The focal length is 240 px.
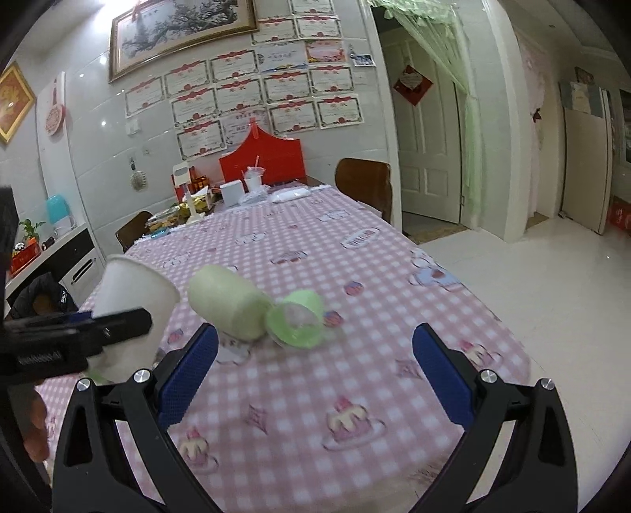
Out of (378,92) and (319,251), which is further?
(378,92)

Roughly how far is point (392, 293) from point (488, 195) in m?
2.038

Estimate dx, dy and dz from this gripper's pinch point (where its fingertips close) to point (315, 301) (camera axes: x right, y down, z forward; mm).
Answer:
(0, 11, 137)

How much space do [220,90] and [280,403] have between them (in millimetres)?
1437

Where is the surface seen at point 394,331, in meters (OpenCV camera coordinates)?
(0.092, 0.085, 0.261)

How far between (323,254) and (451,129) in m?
2.010

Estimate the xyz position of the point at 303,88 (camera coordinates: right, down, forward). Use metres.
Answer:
(-0.059, -0.960, 1.149)

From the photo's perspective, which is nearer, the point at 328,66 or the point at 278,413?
the point at 278,413

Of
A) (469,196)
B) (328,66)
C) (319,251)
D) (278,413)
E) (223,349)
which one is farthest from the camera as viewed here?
(469,196)

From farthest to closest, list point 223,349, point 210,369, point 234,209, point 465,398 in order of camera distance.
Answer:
point 234,209 → point 223,349 → point 210,369 → point 465,398

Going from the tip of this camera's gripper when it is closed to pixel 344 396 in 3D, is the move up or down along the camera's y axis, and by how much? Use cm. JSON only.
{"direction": "down", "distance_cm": 9.4}

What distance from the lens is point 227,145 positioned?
1197 millimetres

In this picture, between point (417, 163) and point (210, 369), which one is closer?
point (210, 369)

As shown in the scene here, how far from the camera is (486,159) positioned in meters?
1.558

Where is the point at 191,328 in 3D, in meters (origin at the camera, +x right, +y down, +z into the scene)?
(-0.183, 0.106, 0.320)

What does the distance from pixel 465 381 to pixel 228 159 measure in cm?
122.0

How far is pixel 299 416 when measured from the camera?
0.189 m

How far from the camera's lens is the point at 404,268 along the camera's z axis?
1.198 ft

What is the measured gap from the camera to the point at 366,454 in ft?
0.479

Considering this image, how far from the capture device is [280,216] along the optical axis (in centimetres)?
68.3

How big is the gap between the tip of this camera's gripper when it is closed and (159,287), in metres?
0.114

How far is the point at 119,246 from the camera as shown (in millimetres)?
1250

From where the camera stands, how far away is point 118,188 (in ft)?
3.614

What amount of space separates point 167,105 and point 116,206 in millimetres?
701

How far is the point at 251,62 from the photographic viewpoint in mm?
1006

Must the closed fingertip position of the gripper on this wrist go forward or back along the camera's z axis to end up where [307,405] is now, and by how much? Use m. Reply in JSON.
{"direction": "forward", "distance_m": 0.070}

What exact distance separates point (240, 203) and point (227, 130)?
0.601 m
